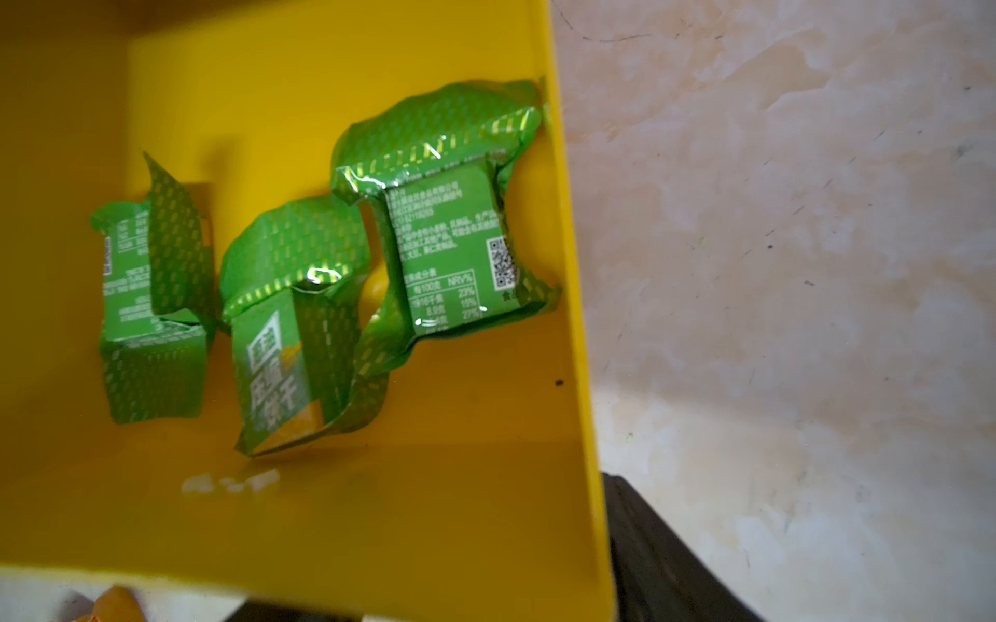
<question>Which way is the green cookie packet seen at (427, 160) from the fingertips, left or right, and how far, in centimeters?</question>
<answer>left 2.1 centimeters</answer>
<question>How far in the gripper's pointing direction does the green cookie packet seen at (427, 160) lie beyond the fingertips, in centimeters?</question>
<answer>6.3 centimeters</answer>
